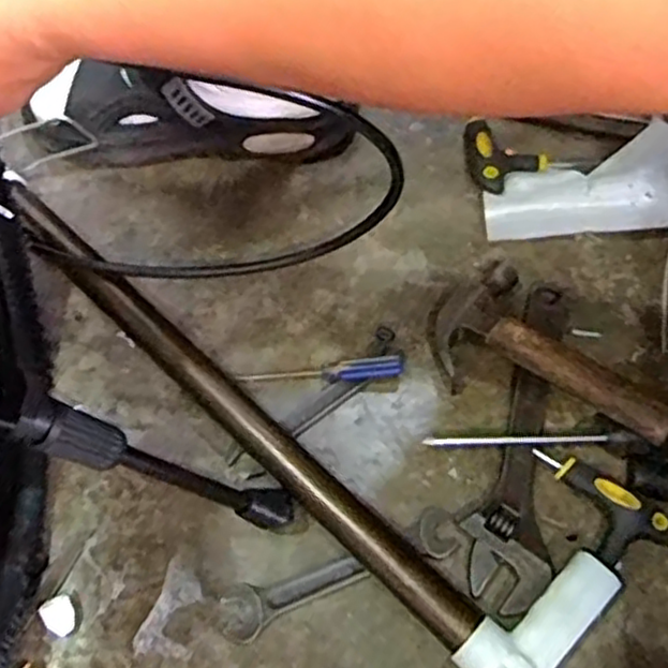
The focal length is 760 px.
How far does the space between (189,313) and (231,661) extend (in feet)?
0.812

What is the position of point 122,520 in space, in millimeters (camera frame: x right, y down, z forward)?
(-142, 125, 508)

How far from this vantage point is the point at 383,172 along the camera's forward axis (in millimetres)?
648

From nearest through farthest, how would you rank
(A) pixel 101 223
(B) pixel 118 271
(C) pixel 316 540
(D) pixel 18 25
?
(D) pixel 18 25, (C) pixel 316 540, (B) pixel 118 271, (A) pixel 101 223

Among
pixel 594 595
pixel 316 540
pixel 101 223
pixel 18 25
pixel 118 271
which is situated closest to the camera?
pixel 18 25

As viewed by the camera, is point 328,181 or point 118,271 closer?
point 118,271

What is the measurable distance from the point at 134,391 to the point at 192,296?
8.5cm

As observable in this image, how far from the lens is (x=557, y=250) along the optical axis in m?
0.611

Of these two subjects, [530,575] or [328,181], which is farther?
[328,181]

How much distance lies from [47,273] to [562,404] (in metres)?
0.403

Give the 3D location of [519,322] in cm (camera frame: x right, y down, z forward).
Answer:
(13.3, -0.8, 54.6)

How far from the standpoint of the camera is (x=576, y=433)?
0.531m

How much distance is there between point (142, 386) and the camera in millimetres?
552

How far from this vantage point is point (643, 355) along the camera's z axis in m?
0.559

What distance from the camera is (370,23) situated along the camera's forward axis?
0.731 feet

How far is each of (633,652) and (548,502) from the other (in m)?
0.101

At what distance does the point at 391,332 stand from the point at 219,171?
8.21 inches

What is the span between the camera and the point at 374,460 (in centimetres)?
53.1

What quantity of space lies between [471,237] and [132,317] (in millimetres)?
272

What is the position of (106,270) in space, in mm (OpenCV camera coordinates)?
(-167, -46, 555)

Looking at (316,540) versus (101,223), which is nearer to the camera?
(316,540)

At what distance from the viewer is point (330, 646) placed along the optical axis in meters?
0.473

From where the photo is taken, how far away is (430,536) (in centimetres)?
50.0
